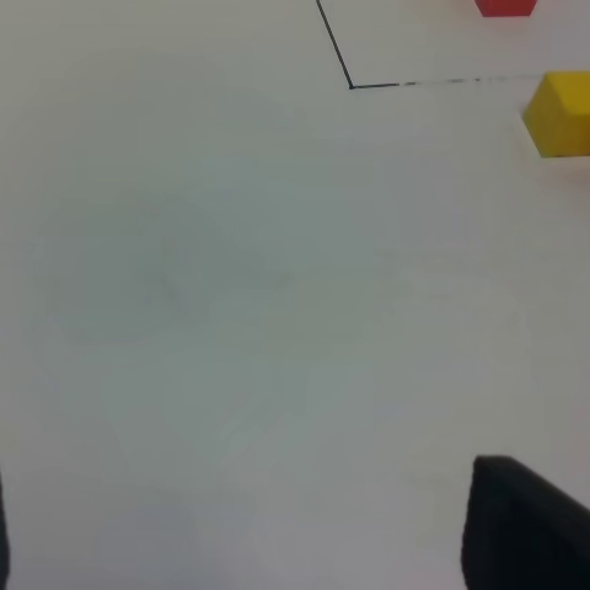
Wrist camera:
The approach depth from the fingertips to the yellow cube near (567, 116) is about 36.9 cm.
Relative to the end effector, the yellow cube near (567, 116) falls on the right.
